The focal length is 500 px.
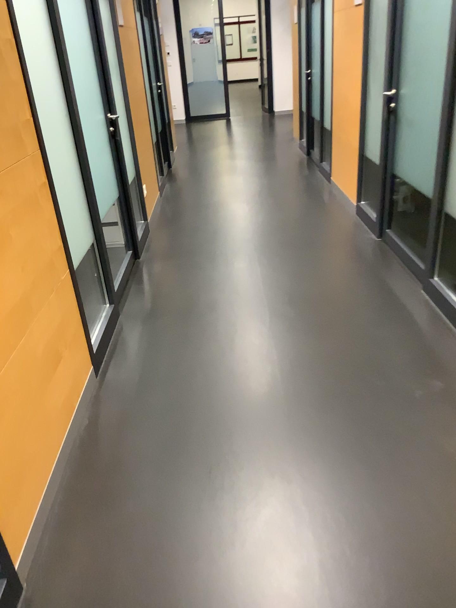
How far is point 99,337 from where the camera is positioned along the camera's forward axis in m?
2.64

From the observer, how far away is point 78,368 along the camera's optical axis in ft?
7.15

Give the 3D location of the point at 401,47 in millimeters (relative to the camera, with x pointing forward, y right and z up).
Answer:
(3158, 1092, 1564)

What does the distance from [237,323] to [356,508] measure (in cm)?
133

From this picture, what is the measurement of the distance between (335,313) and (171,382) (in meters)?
1.02

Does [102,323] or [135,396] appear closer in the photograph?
[135,396]

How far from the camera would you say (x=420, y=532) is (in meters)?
1.54

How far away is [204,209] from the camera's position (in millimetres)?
4809

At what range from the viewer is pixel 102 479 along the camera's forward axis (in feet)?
6.03

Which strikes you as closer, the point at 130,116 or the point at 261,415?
the point at 261,415

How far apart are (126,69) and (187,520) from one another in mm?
3405

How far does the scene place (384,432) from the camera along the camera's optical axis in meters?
1.94

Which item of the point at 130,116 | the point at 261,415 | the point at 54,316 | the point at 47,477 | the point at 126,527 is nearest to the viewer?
the point at 126,527

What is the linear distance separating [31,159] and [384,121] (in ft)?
8.15

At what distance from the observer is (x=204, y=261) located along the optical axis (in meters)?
3.66

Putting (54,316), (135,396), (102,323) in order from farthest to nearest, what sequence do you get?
(102,323)
(135,396)
(54,316)

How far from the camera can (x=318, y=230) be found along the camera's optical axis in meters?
4.06

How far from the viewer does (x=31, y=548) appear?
1577 mm

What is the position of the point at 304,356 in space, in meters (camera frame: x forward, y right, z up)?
(2.45, 0.37, -0.29)

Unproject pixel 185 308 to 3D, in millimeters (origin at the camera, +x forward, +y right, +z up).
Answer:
(3000, -248, -68)

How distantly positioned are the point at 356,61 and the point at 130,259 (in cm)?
233

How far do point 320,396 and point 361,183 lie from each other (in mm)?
2546

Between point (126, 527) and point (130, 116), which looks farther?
point (130, 116)
